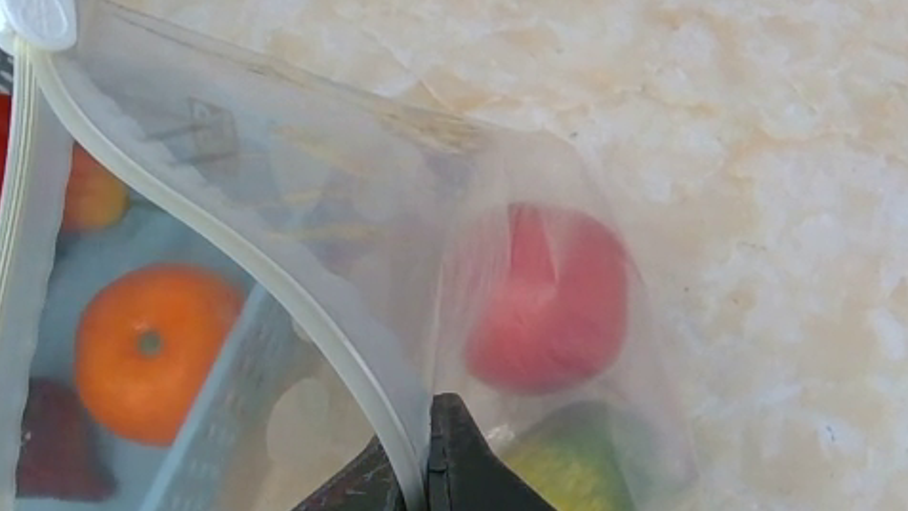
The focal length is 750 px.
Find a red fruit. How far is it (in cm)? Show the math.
Position in the image: (546, 300)
Opposite edges: (490, 284), (626, 329)
Size in pixels = √((626 − 490)² + (329 − 284)²) = 143 px
Real size ≈ 6.6 cm
Distance = focal length × real size / size in pixels = 750 × 6.6 / 143 = 34.6 cm
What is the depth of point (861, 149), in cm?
37.7
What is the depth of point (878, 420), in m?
0.336
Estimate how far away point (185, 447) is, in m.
0.300
